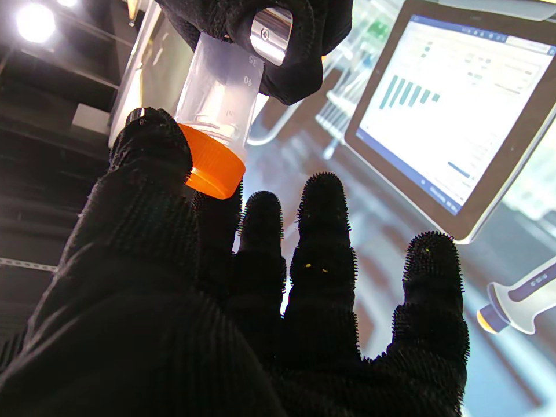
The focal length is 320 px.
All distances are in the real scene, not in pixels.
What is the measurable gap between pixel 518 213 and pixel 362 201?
0.277 metres

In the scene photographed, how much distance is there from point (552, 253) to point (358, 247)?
0.311 meters

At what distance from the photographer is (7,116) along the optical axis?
2661mm

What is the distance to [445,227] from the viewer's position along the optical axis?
61.4cm

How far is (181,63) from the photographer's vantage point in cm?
159.2

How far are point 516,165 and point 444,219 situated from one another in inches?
5.36

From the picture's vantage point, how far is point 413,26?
773 mm

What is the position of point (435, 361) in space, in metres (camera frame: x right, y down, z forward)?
(0.050, 0.049, 0.107)

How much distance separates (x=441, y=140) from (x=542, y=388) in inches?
16.84

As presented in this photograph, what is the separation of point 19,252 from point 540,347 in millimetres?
2606

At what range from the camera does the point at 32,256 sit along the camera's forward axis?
1997 mm

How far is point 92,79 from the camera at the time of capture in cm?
335.2

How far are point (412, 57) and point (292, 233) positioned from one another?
502mm

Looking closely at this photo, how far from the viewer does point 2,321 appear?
5.260 feet

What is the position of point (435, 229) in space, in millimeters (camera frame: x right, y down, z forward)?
(288, 38, 625)

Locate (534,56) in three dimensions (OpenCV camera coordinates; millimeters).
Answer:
(438, -261, 590)

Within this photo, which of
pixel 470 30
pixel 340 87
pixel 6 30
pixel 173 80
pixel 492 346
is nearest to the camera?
pixel 492 346

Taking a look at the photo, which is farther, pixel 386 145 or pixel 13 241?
pixel 13 241

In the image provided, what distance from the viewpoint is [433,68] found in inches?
28.17

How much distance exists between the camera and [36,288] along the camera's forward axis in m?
1.844

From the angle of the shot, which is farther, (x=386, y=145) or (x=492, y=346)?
(x=386, y=145)

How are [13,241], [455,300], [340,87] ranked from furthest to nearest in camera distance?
[13,241]
[340,87]
[455,300]

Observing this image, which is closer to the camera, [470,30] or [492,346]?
[492,346]
